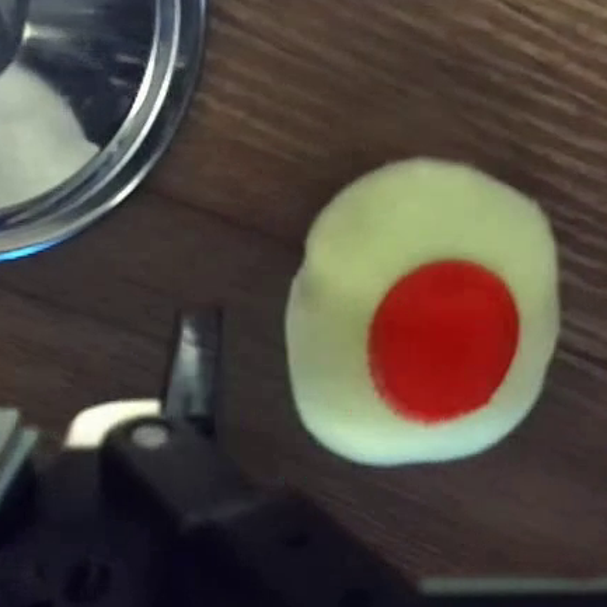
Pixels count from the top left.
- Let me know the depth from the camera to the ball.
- 7.0 inches.
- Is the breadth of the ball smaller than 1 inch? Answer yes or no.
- No.
